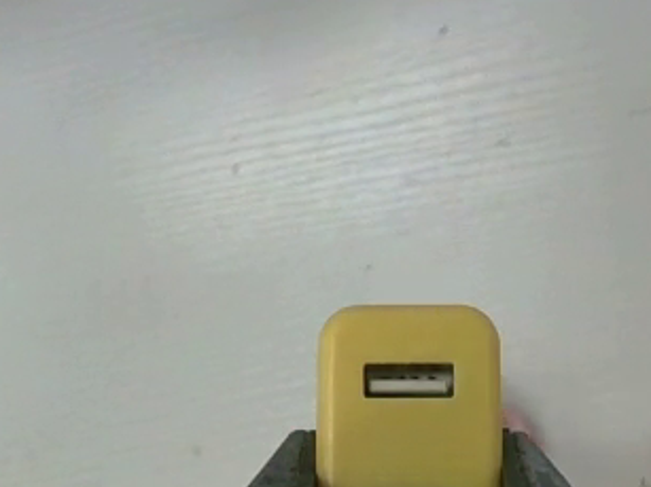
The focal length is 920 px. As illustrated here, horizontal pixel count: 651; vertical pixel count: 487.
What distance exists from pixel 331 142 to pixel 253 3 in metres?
0.057

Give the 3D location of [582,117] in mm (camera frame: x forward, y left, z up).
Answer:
(296, -84, 41)

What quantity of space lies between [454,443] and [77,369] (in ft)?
0.828

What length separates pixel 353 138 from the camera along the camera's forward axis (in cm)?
32.0

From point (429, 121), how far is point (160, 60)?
0.102 meters

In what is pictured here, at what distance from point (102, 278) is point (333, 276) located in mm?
89

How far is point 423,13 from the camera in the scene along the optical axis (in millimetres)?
315

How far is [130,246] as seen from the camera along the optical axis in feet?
1.128

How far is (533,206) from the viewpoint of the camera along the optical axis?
29.9 cm

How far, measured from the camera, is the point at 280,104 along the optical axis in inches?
12.96

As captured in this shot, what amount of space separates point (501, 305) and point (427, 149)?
0.192 ft

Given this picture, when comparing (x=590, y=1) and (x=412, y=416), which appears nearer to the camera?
(x=412, y=416)

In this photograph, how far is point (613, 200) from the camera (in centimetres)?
29.1

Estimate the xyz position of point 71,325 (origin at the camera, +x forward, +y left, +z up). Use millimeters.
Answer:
(350, 93, -31)

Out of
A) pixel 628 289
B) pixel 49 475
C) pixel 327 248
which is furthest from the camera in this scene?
pixel 49 475

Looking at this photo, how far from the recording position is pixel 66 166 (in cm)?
35.4

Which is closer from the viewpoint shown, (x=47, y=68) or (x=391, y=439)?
(x=391, y=439)

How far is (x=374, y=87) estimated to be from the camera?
0.319m

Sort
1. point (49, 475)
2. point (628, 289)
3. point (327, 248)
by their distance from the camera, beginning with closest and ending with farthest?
point (628, 289) → point (327, 248) → point (49, 475)

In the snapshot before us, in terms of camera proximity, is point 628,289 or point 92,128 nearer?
point 628,289

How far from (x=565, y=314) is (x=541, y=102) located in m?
0.070

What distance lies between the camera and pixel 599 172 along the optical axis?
11.55 inches

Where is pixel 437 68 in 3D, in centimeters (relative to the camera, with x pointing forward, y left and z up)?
(31.2, -3.8, 5.8)
